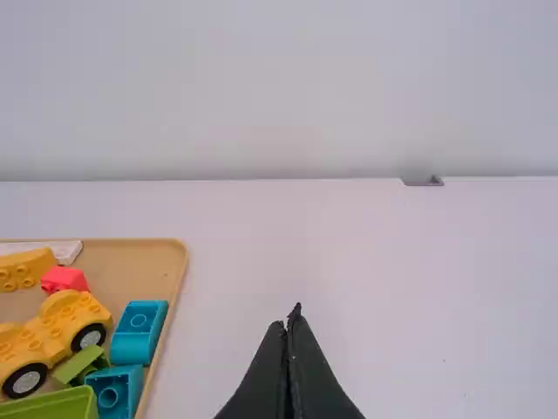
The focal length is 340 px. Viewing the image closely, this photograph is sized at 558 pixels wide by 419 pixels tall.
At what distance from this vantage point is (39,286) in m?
0.357

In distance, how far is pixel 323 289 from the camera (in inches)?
14.32

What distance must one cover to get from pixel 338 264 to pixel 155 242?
222 mm

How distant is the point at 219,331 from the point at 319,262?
0.140 m

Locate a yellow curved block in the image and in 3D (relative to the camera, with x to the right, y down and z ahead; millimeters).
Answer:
(26, 268), at (-266, 57, 345)

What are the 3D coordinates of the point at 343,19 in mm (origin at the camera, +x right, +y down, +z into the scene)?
(81, -271, 475)

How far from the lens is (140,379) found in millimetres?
263

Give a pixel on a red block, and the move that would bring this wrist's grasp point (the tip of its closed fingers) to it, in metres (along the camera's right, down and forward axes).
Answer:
[65,279], offset (-0.213, 0.030, 0.229)

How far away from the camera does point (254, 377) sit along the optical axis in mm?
63

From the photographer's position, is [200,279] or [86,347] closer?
[86,347]

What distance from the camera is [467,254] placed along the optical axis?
41.2cm

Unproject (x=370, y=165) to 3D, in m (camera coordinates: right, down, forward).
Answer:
(0.146, -0.083, 0.594)

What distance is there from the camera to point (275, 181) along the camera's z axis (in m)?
0.565

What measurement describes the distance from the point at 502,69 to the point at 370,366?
49.2 centimetres

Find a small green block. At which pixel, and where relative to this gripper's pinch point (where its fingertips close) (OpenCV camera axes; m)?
(83, 365), offset (-0.152, 0.079, 0.157)

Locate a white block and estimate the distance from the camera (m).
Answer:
(64, 250), 0.390 m

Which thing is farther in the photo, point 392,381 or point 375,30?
point 375,30

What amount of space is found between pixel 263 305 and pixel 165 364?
4.08 inches

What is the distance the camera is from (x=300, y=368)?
0.066m

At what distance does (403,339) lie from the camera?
312 mm
